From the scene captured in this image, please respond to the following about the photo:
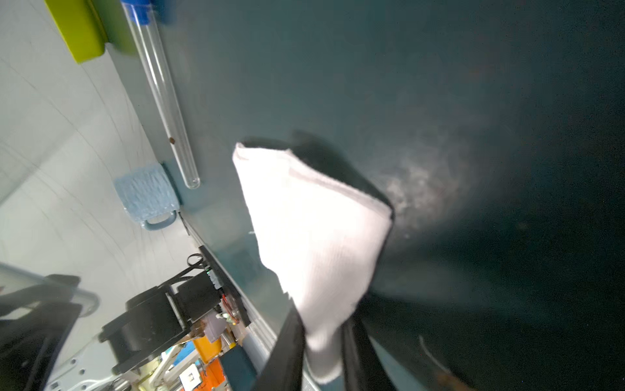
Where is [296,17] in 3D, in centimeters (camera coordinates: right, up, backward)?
(-0.6, 4.5, -6.1)

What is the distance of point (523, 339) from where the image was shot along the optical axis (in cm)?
5.0

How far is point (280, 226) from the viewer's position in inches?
4.18

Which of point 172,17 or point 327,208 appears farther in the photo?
point 172,17

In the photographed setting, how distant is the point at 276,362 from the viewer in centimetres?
6.7

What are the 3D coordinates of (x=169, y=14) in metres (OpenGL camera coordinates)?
(-0.090, 0.099, -0.131)

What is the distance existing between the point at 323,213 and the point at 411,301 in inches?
1.56

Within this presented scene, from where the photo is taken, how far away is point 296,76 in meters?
0.070

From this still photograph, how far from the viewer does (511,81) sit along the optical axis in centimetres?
3.6

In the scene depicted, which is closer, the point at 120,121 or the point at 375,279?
the point at 375,279

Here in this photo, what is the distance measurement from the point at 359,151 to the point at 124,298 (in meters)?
0.750

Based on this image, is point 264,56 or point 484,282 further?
point 264,56

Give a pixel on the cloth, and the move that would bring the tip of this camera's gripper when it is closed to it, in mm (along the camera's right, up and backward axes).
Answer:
(311, 220), offset (-3, 40, 8)

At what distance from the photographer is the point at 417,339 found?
3.01 inches

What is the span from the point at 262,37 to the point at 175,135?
6.20 inches

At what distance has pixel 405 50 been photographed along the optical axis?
0.046 m

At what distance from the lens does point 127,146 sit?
0.503 metres

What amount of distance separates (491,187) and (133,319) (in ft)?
1.388
